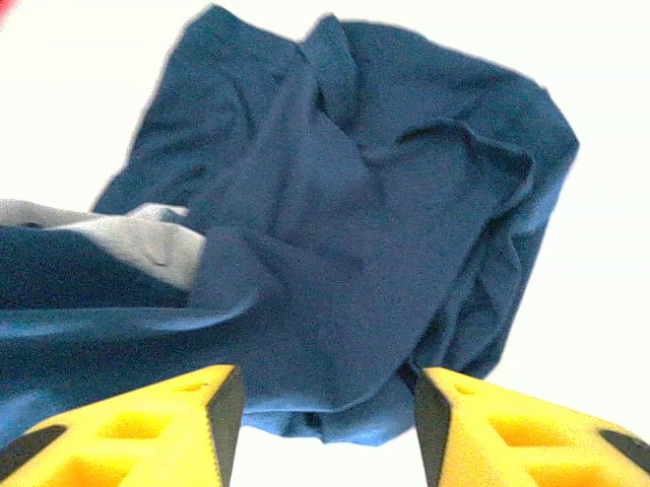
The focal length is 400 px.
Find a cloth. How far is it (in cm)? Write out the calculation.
Position in the image: (367, 172)
Edges: (288, 41), (288, 436)
Size in the image = 436 − 41 = 395 px
Real size ≈ 31.5 cm
Distance from the camera = focal length × real size ÷ size in the image = 400 × 31.5 ÷ 395 = 31.9 cm
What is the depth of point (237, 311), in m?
0.21
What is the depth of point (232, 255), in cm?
23.3
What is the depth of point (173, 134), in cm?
34.0
